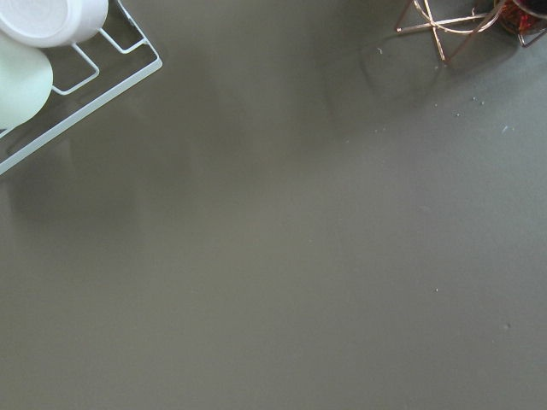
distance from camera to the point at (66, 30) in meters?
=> Approximately 0.287 meters
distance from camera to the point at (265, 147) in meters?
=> Approximately 0.402 meters
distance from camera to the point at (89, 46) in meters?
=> Approximately 0.408 meters
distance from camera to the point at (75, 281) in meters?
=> Approximately 0.382 meters
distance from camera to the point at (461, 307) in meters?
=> Approximately 0.382 meters
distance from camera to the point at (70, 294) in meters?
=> Approximately 0.380 meters
